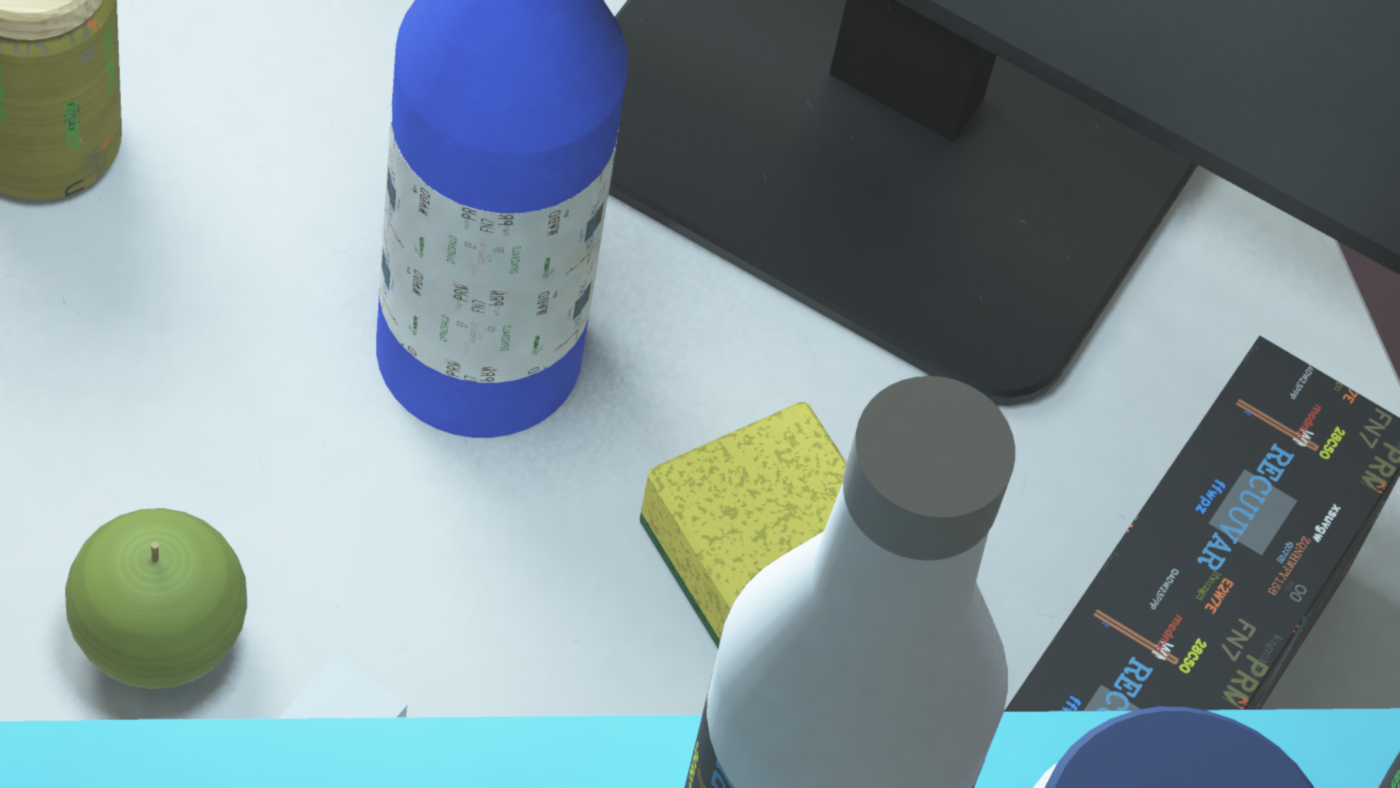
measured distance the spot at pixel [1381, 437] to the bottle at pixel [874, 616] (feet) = 2
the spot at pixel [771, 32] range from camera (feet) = 5
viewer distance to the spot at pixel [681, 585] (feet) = 5
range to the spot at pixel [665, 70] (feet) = 5
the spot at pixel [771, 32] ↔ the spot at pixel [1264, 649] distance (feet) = 1
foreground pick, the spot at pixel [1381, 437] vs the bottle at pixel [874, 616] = bottle at pixel [874, 616]
